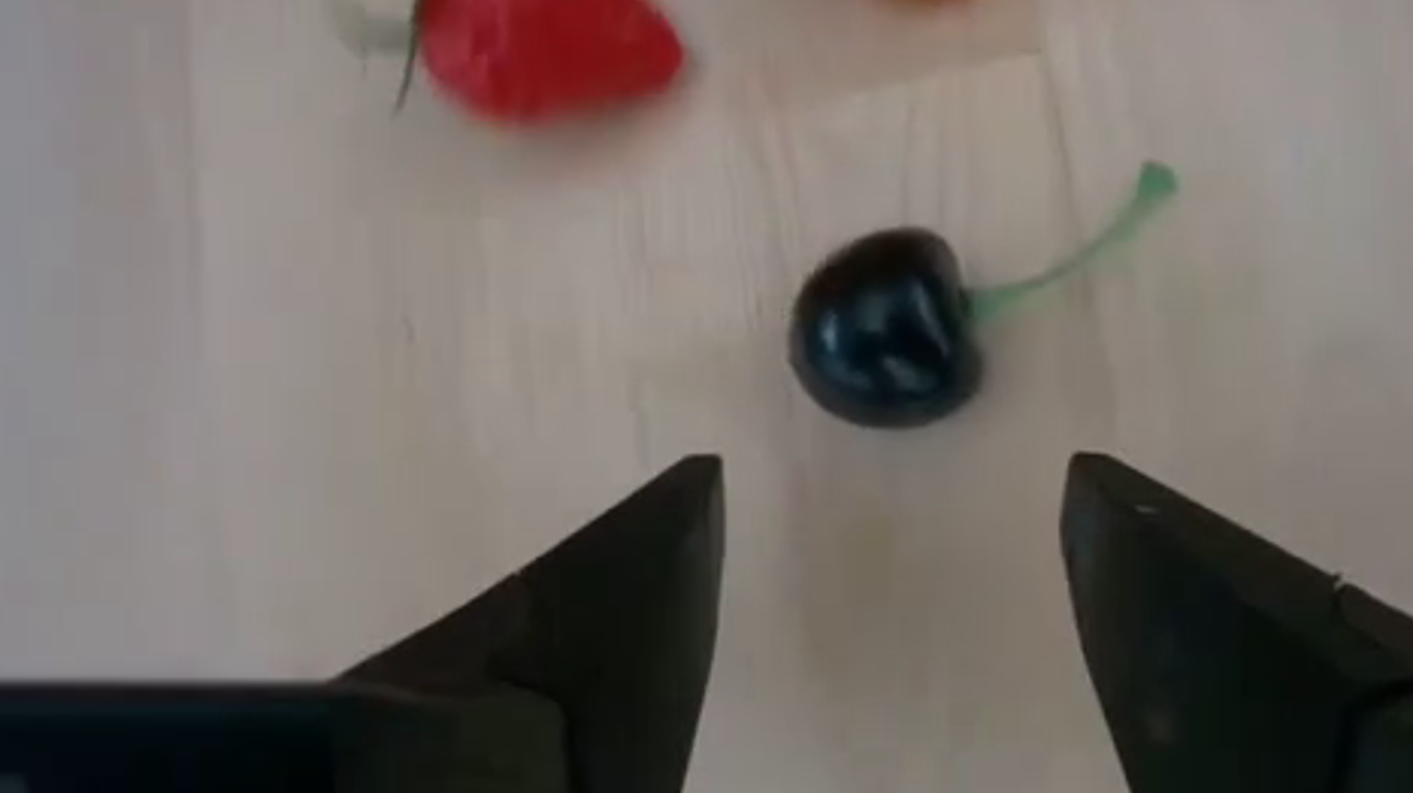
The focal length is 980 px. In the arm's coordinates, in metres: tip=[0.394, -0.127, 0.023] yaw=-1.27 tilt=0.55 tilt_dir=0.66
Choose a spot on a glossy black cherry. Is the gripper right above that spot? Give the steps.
Glossy black cherry: at (888, 328)
Going straight down, the gripper lands at: (927, 505)
Gap right in the picture ~ -0.003 m
Gap up in the picture ~ 0.023 m
Picture right, in the arm's axes = (cos(yaw), sin(yaw)) = (cos(-1.27), sin(-1.27)) = (0.296, -0.955)
Picture up, in the arm's axes = (-sin(yaw), cos(yaw)) = (0.955, 0.296)
Move = gap right * picture right + gap up * picture up = -0.003 * (0.296, -0.955) + 0.023 * (0.955, 0.296) = (0.021, 0.010) m
Target = tip + move = (0.394, -0.127) + (0.021, 0.010) = (0.415, -0.117) m
Length of the move = sqrt(0.021**2 + 0.010**2) = 0.023 m
Lined up (within 0.02 m)? 0.023 >= 0.02, so no
